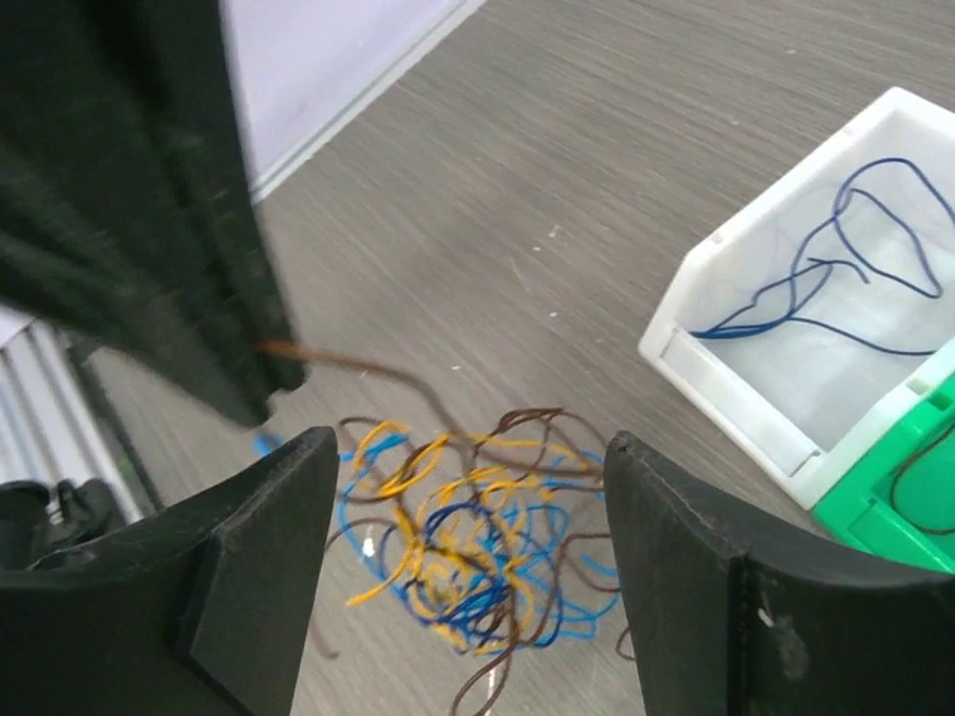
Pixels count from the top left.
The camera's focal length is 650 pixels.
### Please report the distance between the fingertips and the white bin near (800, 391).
27.0 cm

